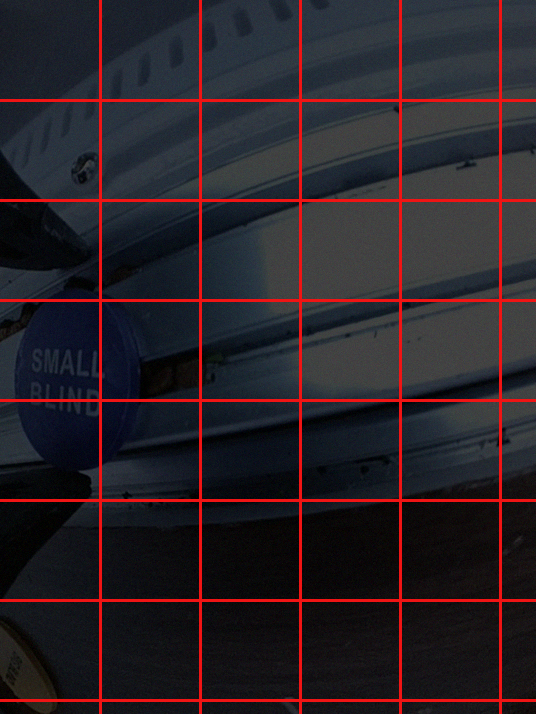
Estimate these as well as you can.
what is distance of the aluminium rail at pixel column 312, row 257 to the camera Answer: 3in
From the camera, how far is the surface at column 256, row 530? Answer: 3in
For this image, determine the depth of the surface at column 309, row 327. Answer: 3in
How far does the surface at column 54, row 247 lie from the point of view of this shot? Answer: 3in
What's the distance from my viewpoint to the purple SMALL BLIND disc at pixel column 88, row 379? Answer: 3in
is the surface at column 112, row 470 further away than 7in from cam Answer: no
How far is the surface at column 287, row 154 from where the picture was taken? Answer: 3in
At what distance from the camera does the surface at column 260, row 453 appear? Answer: 3in
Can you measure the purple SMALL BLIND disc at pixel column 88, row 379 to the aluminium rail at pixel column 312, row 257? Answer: 2in
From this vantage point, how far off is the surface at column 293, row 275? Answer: 3in
